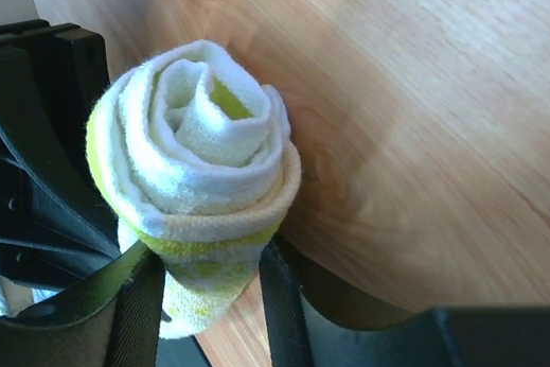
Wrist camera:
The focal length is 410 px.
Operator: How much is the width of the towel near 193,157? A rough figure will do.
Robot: That'd be about 52mm.
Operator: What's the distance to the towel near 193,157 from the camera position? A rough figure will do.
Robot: Somewhere near 99mm.
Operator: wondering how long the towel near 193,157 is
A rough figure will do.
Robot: It's about 75mm long.
